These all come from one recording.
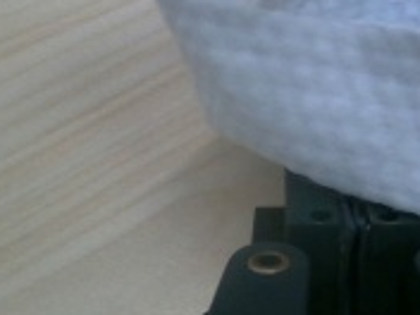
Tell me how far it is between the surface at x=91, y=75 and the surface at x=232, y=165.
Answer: 0.042 m.
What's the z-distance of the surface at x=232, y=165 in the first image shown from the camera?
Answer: 0.120 m.
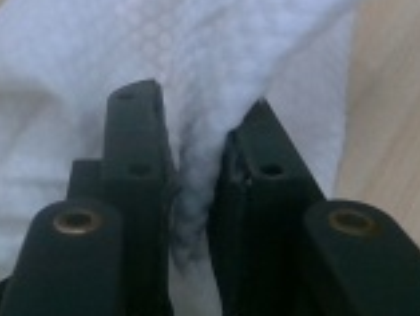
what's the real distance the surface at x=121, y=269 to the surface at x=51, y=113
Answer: 0.050 m.
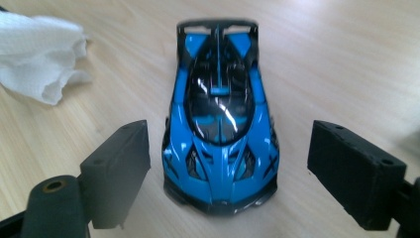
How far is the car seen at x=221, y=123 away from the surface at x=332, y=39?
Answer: 0.174 m.
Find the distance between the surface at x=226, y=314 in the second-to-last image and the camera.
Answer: 0.082 m.
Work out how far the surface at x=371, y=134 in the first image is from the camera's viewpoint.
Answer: 0.069 m.
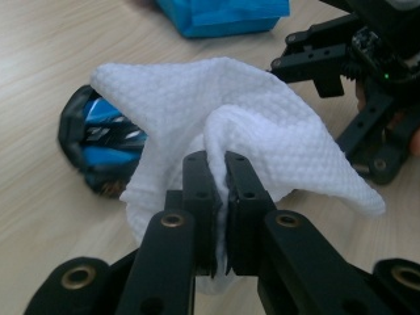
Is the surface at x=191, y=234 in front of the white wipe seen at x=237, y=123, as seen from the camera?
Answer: Yes.
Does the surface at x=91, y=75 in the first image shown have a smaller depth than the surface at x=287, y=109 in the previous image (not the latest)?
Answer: Yes.
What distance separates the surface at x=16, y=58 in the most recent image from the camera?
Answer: 0.230 m.
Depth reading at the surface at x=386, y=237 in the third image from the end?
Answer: 0.071 m.
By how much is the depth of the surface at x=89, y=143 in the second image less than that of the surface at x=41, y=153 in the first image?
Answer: 0.021 m.
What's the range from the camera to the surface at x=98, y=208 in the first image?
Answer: 0.117 m.
